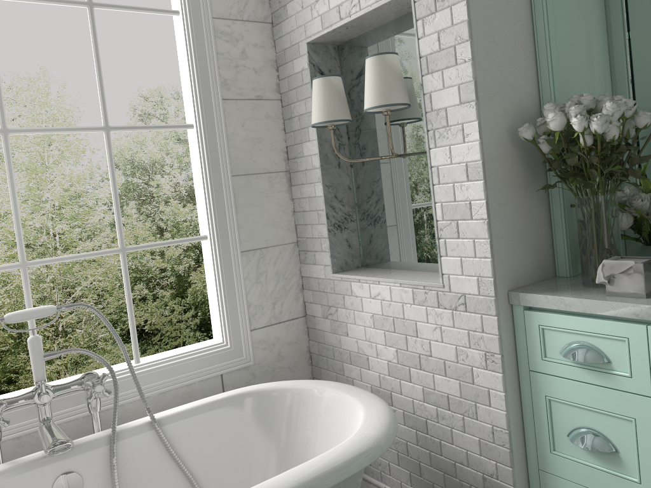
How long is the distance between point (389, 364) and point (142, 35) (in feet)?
21.7

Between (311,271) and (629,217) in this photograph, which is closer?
(629,217)

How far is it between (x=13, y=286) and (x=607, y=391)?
6687 mm

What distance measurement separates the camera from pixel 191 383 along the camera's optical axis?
254cm

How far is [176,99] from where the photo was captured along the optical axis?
7831 millimetres

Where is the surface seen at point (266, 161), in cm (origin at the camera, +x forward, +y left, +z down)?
(280, 29, -29)

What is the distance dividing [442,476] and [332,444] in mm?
461

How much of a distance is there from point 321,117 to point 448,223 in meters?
0.74

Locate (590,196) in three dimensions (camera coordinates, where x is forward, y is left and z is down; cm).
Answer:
(184, -86, -8)

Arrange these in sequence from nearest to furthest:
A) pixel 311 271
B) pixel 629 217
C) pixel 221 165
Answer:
1. pixel 629 217
2. pixel 221 165
3. pixel 311 271

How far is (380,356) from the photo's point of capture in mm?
2462

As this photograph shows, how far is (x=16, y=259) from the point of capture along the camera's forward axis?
665cm

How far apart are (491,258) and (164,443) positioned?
4.62 ft

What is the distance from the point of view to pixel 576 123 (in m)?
1.72

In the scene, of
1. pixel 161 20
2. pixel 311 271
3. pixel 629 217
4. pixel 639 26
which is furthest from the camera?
pixel 161 20

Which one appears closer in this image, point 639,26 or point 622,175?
point 622,175

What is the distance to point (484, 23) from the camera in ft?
6.30

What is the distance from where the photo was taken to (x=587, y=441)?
5.77 ft

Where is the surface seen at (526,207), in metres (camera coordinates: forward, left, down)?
(2.04, -0.73, -0.05)

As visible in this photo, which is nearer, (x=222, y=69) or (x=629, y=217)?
(x=629, y=217)

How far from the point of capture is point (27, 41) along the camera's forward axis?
6.77 m

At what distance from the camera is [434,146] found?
2.06m

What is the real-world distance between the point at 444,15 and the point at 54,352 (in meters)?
1.85
